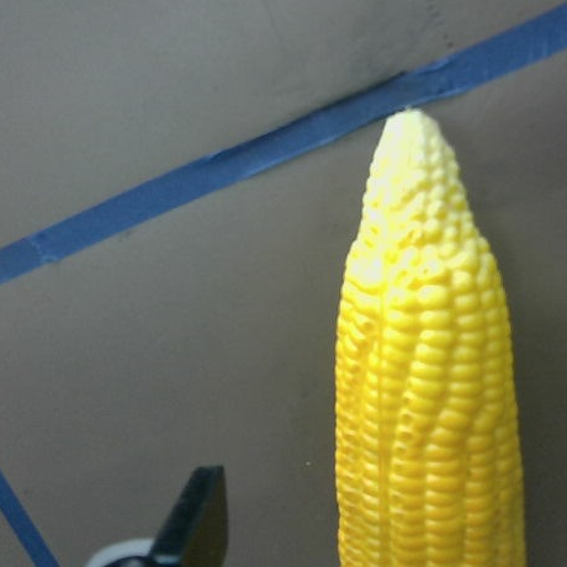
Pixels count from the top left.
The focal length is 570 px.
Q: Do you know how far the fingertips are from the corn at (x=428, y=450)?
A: 0.037 meters
